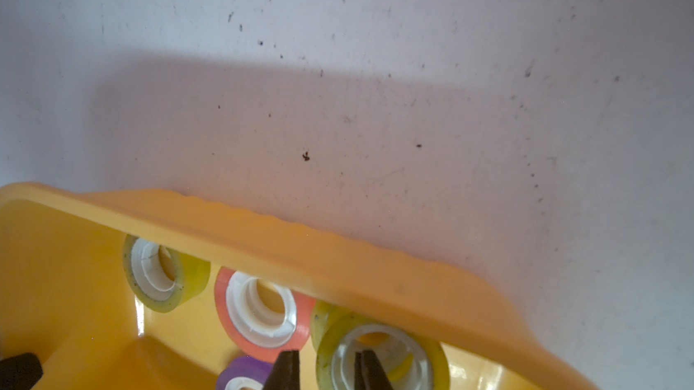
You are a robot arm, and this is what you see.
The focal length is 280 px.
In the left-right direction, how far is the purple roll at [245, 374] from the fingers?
2.1 inches to the left
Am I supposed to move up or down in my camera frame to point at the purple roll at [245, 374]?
down
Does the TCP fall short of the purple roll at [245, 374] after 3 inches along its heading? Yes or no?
no
